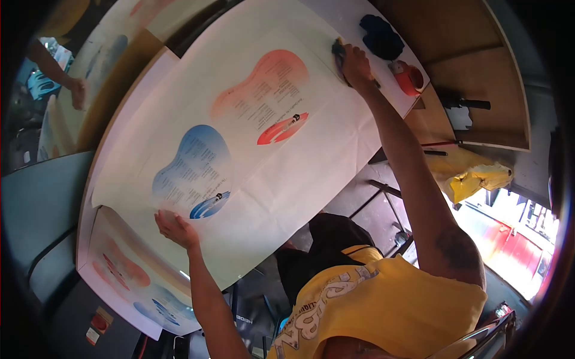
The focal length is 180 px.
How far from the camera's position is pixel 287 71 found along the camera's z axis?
0.45 metres

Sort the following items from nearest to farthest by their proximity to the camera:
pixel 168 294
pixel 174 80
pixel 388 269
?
pixel 388 269, pixel 174 80, pixel 168 294

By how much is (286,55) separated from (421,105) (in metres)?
0.76

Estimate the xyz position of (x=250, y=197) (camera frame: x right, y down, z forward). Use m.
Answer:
(-0.086, 0.066, 0.514)

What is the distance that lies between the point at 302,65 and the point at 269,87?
119mm

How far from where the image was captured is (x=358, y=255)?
49.8 cm

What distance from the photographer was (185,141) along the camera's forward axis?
18.26 inches

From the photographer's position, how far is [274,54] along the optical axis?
0.44 meters

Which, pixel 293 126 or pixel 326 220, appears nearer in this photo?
pixel 293 126

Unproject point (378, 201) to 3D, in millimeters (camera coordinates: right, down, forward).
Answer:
(847, 245, 1439)

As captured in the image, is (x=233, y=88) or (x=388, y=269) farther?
(x=233, y=88)

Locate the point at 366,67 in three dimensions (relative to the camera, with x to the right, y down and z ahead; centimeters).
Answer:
(24.3, -30.1, 41.7)

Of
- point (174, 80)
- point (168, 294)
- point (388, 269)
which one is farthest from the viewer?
point (168, 294)

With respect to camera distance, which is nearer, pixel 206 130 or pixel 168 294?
pixel 206 130

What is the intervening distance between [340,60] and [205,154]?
476 millimetres

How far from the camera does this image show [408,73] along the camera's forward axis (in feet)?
1.40

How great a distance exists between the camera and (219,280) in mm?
572

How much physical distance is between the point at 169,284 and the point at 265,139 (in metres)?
0.67

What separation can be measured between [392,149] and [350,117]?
0.638ft

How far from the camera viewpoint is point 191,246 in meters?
0.47

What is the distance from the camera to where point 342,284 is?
0.829ft

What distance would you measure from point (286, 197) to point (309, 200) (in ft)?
0.23

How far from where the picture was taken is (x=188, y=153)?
470 mm
